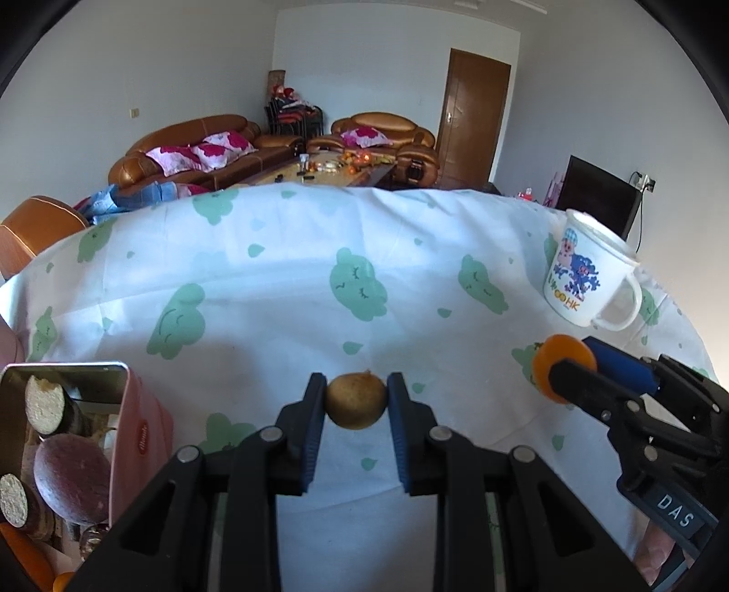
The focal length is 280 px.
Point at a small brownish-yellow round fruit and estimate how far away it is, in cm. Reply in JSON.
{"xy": [356, 400], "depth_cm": 10.4}
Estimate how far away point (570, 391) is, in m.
0.095
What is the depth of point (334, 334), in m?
0.190
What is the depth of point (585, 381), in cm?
8.8
